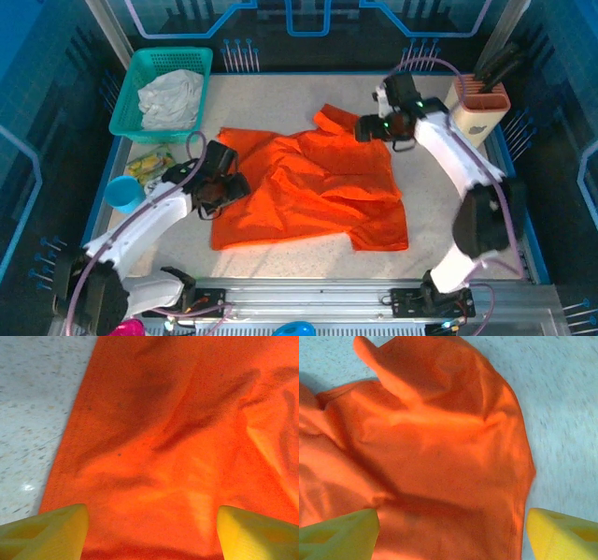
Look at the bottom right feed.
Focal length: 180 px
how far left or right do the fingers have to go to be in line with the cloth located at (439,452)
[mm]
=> Left by 16mm.
